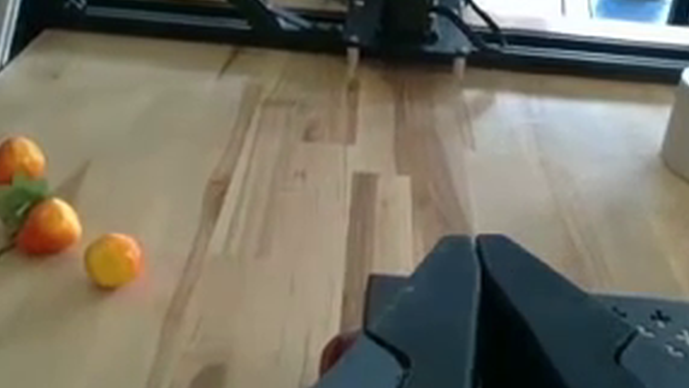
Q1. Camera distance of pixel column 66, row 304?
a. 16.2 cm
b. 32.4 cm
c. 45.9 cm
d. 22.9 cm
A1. c. 45.9 cm

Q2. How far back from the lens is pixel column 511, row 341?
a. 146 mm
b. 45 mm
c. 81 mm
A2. c. 81 mm

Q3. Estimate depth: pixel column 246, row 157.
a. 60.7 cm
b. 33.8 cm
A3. a. 60.7 cm

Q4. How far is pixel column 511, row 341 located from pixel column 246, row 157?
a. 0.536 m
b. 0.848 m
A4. a. 0.536 m

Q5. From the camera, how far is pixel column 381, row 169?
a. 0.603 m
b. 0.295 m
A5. a. 0.603 m

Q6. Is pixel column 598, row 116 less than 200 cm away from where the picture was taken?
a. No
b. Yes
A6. b. Yes

